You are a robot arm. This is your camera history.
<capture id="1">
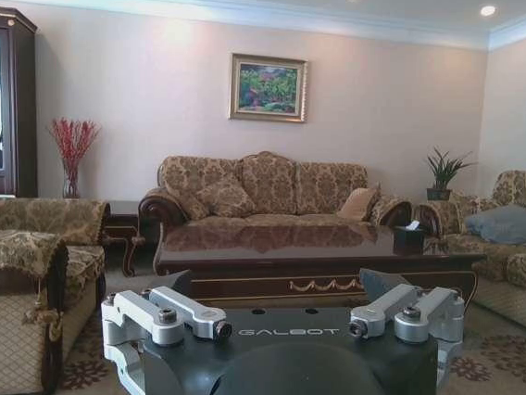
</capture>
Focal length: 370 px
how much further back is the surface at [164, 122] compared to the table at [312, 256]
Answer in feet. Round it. 6 feet
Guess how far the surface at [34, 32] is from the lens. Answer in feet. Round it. 10 feet
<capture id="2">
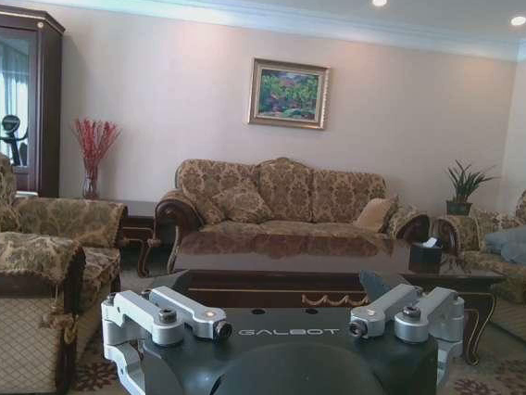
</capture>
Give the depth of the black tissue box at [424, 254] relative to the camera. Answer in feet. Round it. 7 feet
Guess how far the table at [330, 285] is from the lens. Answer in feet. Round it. 6 feet
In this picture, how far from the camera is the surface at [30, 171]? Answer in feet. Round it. 10 feet
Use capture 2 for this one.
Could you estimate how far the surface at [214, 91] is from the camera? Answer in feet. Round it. 12 feet
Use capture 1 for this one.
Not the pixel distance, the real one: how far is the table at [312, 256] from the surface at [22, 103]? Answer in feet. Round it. 9 feet
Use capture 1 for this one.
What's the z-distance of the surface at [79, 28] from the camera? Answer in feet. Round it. 11 feet
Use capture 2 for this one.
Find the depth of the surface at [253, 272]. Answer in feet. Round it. 5 feet
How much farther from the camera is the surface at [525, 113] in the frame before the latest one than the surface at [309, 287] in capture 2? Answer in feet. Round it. 6 feet
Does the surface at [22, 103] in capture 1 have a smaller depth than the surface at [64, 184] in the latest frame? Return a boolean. True
